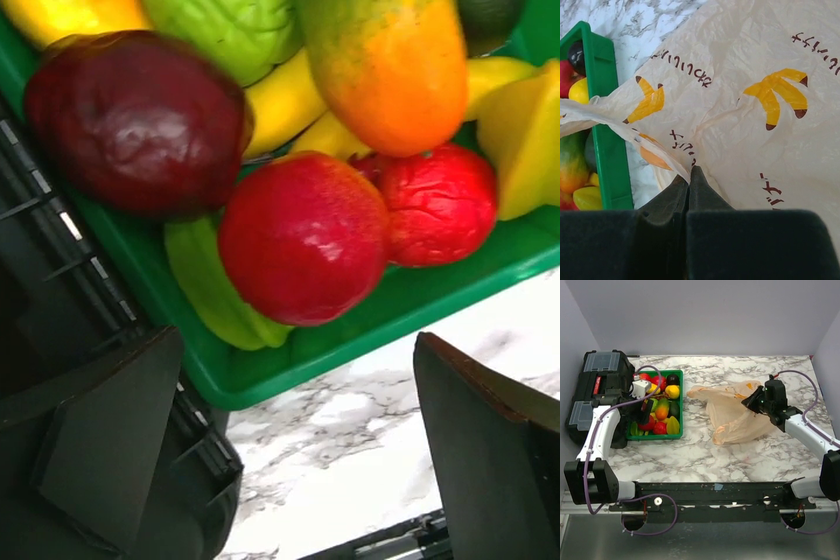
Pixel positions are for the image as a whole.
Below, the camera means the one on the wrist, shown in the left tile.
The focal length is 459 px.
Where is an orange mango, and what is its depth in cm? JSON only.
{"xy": [397, 70], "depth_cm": 16.6}
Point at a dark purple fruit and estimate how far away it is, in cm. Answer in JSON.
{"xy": [140, 117], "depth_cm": 15.4}
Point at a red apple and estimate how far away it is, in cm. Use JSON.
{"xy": [303, 240], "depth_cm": 17.0}
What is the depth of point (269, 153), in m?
0.240
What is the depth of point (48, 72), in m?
0.160
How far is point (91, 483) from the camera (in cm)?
9.1
